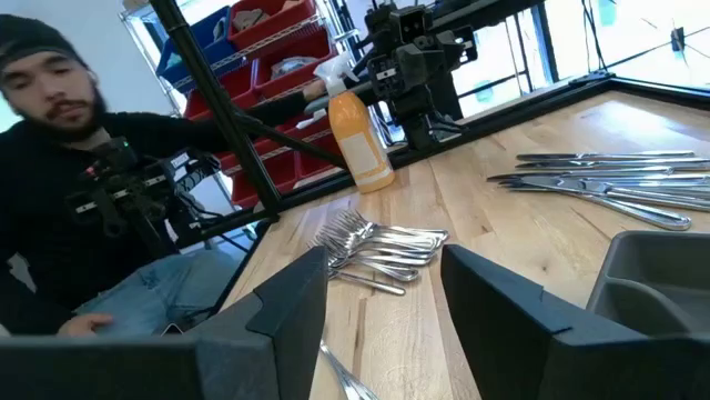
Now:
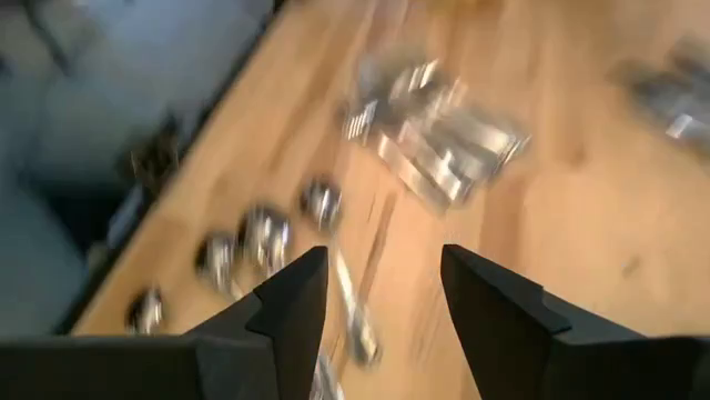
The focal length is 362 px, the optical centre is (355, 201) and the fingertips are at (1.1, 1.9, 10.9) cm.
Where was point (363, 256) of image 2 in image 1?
[349, 351]
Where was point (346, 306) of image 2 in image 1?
[345, 389]
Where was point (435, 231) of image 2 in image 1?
[401, 308]
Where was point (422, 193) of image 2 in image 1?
[385, 286]
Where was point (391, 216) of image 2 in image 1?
[365, 313]
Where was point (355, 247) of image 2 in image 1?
[342, 349]
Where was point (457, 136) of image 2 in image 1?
[399, 244]
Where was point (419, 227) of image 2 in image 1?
[388, 309]
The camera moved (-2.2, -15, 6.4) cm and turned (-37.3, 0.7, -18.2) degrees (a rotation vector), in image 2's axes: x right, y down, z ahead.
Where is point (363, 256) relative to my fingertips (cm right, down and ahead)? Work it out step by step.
Same point in image 1: (349, 351)
Lens distortion: small
Corrected for the turn = (349, 351) rotated by (37.3, -0.7, 18.2) degrees = (338, 100)
Disparity in y = 100 − 256 = -156 px
Pixels from centre = 100 − 201 = -101 px
Depth = (focal length × move down − pixels from centre × move ahead) ÷ disparity = (362 × (-15) − (-101) × 6.4) ÷ (-156) = (-5430 − (-646.4)) ÷ (-156) = -4783.6 ÷ (-156) = 30.7 cm
Right of the camera = (x − centre x) × depth ÷ focal length = (363 − 355) × 30.7 ÷ 362 = 0.7 cm
Down from the camera = (y − centre y) × depth ÷ focal length = (256 − 201) × 30.7 ÷ 362 = 4.7 cm
From the fingertips = (right, down, depth) − fingertips = (0.7, 4.7, 30.7) − (1.1, 1.9, 10.9) = (-0.4, 2.8, 19.8) cm
If I closed now, would that point be between the fingertips? no
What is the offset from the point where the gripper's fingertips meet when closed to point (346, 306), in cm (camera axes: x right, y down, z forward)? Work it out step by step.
Same point in image 1: (345, 389)
Lens distortion: small
Corrected for the turn = (345, 389) rotated by (37.3, -0.7, 18.2) degrees = (325, 130)
Disparity in y = 130 − 306 = -176 px
Pixels from centre = 130 − 201 = -71 px
Depth = (focal length × move down − pixels from centre × move ahead) ÷ disparity = (362 × (-15) − (-71) × 6.4) ÷ (-176) = (-5430 − (-454.4)) ÷ (-176) = -4975.6 ÷ (-176) = 28.3 cm
Right of the camera = (x − centre x) × depth ÷ focal length = (346 − 355) × 28.3 ÷ 362 = -0.7 cm
Down from the camera = (y − centre y) × depth ÷ focal length = (306 − 201) × 28.3 ÷ 362 = 8.2 cm
From the fingertips = (right, down, depth) − fingertips = (-0.7, 8.2, 28.3) − (1.1, 1.9, 10.9) = (-1.8, 6.3, 17.4) cm
If I closed now, would that point be between the fingertips? no
